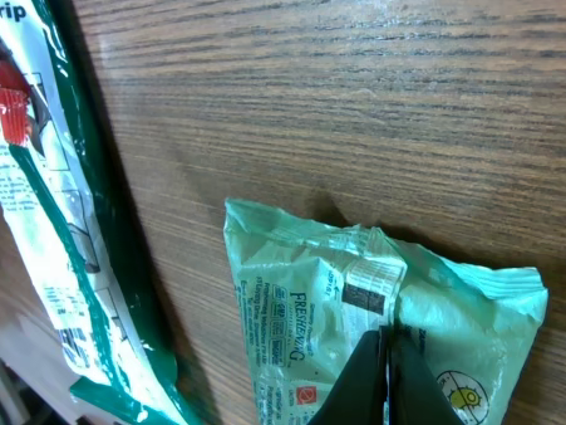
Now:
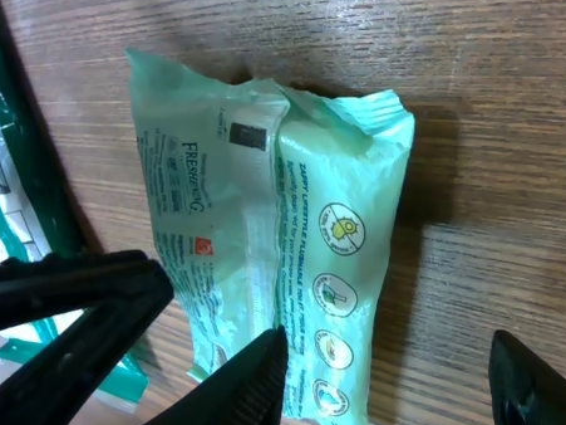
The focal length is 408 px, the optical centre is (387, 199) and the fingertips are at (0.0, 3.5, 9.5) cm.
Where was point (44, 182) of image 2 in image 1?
[130, 260]
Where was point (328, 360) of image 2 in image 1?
out of view
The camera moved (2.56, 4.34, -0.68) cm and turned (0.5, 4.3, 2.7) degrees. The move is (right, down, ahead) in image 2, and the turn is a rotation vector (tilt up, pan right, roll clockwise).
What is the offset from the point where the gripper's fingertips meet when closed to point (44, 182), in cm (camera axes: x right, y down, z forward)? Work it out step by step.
Match in image 1: (130, 260)
Lens distortion: small
Without the rotation = (130, 260) rotated by (-0.5, -4.3, -2.7) degrees = (88, 280)
Parallax in y = 280 - 182 = 98 px
Pixels from centre = 280 - 199 = 81 px
Depth = (focal length × move down - pixels from centre × move ahead) / parallax = (408 × 4.34 - 81 × (-0.68)) / 98 = (1770.72 - (-55.08)) / 98 = 1825.8 / 98 = 18.6 cm
Right of the camera ≈ -15.8 cm
Down from the camera ≈ -0.8 cm
Offset = (right, down, depth) - fingertips = (-15.8, -0.8, 18.6) - (0.0, 3.5, 9.5) = (-15.8, -4.3, 9.1) cm
Would the fingertips close on that exact spot? no
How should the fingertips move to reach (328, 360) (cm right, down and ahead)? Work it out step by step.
Match in image 1: out of view, so can't triangulate
Depth by eye ≈ 11.4 cm
Right of the camera = (x - centre x) × depth / focal length = (328 - 387) × 11.4 / 408 = -1.6 cm
Down from the camera = (y - centre y) × depth / focal length = (360 - 199) × 11.4 / 408 = 4.5 cm
Offset = (right, down, depth) - fingertips = (-1.6, 4.5, 11.4) - (0.0, 3.5, 9.5) = (-1.6, 1.0, 1.9) cm
Would the fingertips close on that exact spot? maybe
